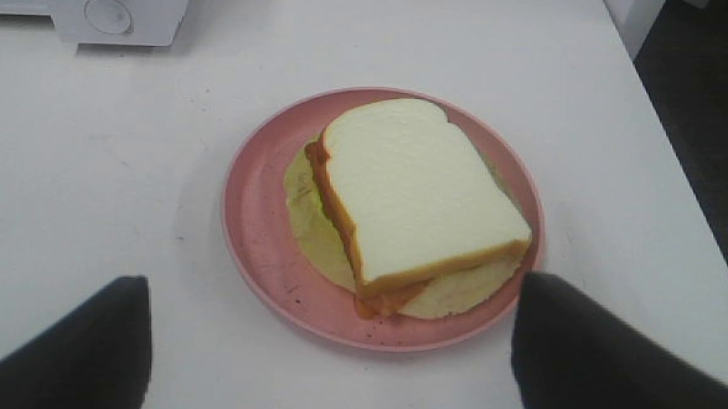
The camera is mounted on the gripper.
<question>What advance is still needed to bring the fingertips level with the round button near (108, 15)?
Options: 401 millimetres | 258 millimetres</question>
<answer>401 millimetres</answer>
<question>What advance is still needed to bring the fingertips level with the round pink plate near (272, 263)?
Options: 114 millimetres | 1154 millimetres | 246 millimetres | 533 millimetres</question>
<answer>246 millimetres</answer>
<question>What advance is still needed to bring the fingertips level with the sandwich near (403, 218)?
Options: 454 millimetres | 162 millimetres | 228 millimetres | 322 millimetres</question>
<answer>228 millimetres</answer>
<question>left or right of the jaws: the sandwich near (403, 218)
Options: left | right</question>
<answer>right</answer>
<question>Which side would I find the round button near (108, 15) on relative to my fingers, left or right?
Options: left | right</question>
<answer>left</answer>
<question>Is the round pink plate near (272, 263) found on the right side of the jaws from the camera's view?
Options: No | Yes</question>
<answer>No</answer>
